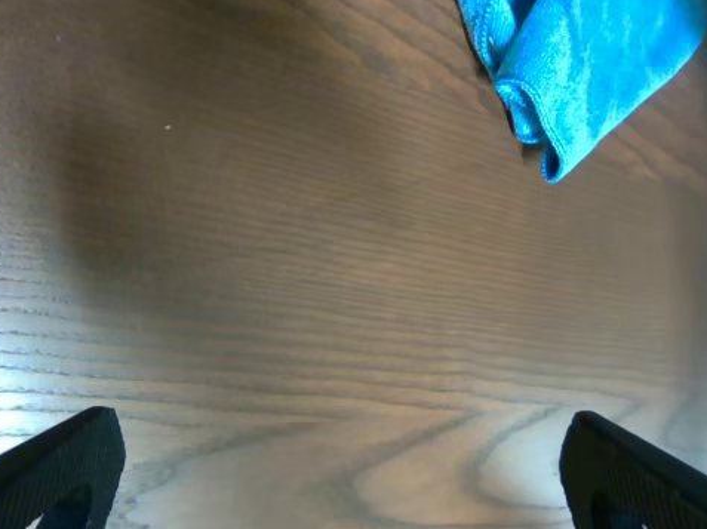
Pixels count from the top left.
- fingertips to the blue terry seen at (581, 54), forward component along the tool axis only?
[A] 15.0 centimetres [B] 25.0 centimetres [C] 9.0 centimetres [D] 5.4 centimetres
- [B] 25.0 centimetres
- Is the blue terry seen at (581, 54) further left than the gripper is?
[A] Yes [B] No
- [B] No
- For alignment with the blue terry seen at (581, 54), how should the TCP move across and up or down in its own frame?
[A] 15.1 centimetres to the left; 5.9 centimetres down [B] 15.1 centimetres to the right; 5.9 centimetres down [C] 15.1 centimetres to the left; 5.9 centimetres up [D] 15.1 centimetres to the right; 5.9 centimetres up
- [D] 15.1 centimetres to the right; 5.9 centimetres up
